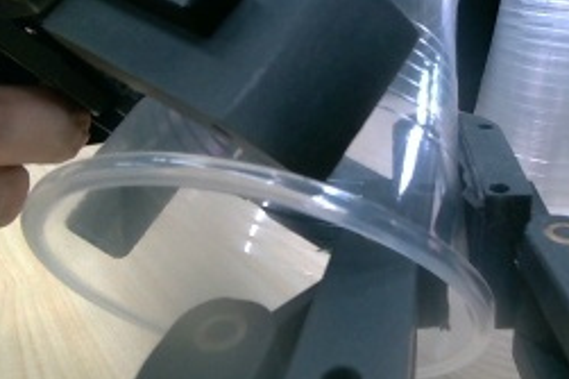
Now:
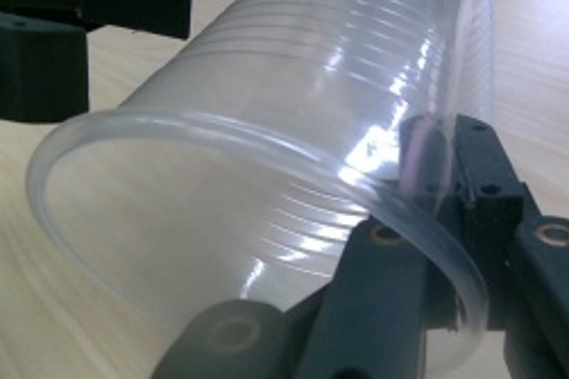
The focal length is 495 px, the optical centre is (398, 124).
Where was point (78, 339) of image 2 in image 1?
out of view
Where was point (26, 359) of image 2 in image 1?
out of view
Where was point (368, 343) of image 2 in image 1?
on the gripper
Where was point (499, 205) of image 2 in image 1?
on the gripper
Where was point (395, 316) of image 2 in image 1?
on the gripper
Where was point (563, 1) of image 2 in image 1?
out of view
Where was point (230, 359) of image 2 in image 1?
on the gripper
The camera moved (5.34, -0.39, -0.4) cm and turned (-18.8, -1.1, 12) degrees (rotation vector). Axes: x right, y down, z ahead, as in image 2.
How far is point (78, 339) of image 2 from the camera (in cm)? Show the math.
In image 1: out of view, so can't triangulate
Depth by eye ≈ 20.0 cm
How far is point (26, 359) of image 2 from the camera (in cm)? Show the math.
In image 1: out of view, so can't triangulate
Depth by eye ≈ 19.5 cm
